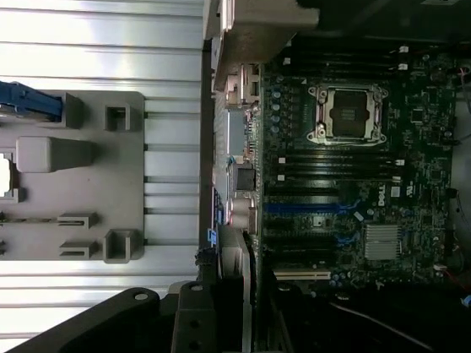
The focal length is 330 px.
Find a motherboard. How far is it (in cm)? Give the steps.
Location: (349, 129)
Edge pixels: (346, 285), (353, 52)
Span in pixels = √((353 - 346)² + (285 - 52)²) = 233 px
Physical span ≈ 28.9 cm
Depth = focal length × physical span / span in pixels = 330 × 28.9 / 233 = 40.9 cm
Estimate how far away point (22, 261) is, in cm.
40.8
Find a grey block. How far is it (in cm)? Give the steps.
Location: (39, 154)
Edge pixels: (54, 138), (54, 171)
Span in pixels = 171 - 138 = 33 px
Physical span ≈ 2.7 cm
Depth = focal length × physical span / span in pixels = 330 × 2.7 / 33 = 27.0 cm
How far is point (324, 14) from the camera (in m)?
0.324
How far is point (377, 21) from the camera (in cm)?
34.6
